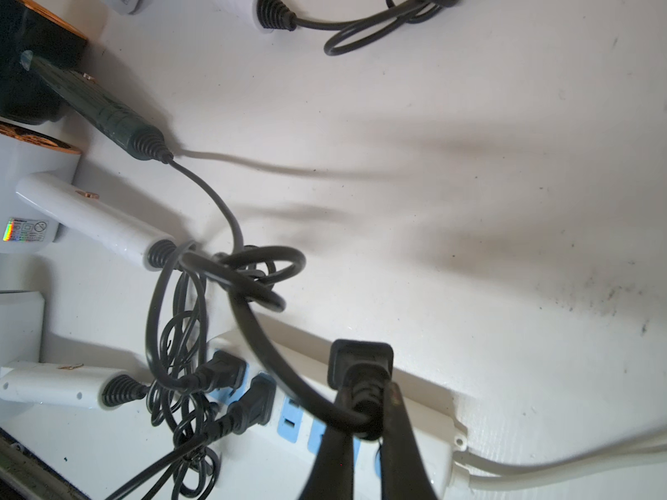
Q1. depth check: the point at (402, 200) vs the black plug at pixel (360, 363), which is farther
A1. The point at (402, 200) is more distant.

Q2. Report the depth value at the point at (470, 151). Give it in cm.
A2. Around 17.8 cm.

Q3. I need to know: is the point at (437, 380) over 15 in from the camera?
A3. No.

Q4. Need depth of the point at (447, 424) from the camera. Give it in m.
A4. About 0.167 m from the camera.

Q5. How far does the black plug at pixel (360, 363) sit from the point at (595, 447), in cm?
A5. Looks like 16.1 cm.

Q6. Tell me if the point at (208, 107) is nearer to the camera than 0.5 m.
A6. Yes.

